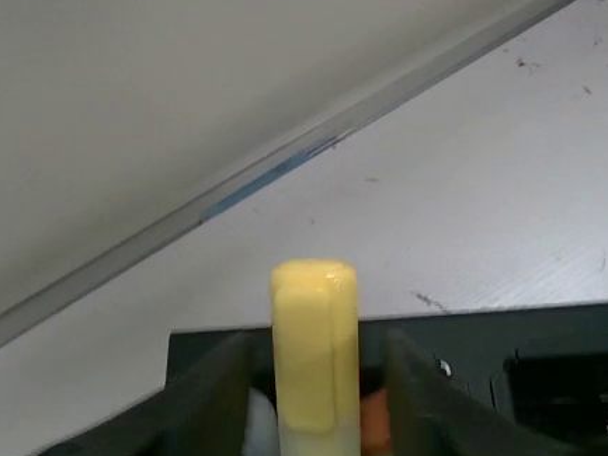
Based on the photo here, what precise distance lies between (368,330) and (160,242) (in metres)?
0.216

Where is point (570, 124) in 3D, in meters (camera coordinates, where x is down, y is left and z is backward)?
(-0.065, -0.166, -0.341)

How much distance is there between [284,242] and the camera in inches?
13.13

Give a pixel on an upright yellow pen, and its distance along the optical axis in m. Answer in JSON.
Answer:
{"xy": [312, 313], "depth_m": 0.136}

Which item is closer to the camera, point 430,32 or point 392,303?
point 392,303

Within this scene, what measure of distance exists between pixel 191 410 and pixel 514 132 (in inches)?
12.07

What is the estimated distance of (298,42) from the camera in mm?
321

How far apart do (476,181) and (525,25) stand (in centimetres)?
13.1

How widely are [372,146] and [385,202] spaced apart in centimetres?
4.2

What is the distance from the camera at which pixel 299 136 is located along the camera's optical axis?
14.69 inches

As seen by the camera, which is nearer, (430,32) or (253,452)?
(253,452)

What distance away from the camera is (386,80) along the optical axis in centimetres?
38.1

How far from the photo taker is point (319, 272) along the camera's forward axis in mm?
139

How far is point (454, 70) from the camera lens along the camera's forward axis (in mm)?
373

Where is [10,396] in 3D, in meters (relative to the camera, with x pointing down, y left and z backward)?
(0.095, 0.166, -0.315)

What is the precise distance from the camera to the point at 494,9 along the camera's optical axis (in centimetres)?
39.1

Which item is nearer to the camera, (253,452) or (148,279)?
(253,452)

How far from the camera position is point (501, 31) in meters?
0.384
